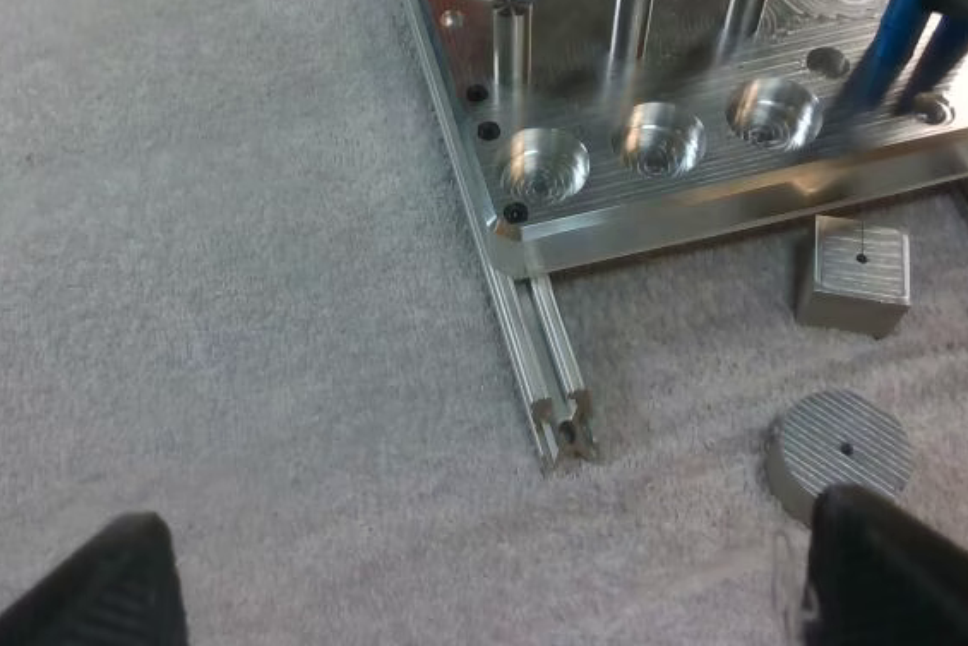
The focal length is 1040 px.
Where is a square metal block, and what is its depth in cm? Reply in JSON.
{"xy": [857, 281], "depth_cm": 43.9}
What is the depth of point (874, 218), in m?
0.49
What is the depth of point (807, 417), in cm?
40.9
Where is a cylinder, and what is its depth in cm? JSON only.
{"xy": [514, 2], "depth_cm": 43.5}
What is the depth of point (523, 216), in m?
0.43
